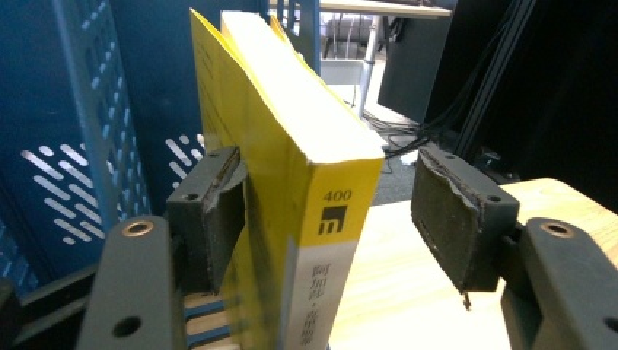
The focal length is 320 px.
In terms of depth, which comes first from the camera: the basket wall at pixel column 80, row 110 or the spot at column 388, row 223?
It looks like the basket wall at pixel column 80, row 110 is nearer.
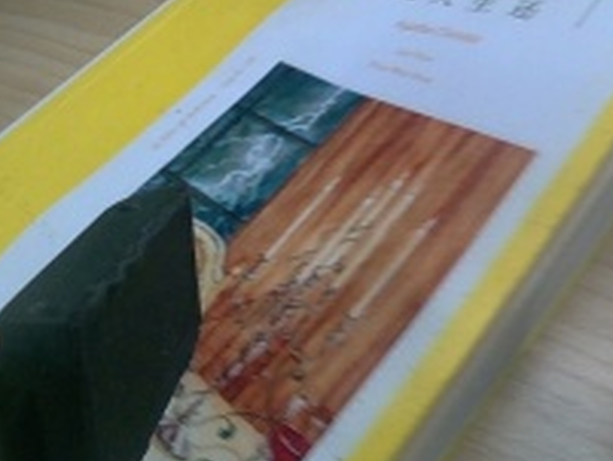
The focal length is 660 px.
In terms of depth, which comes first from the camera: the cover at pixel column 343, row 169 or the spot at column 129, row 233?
It looks like the spot at column 129, row 233 is nearer.
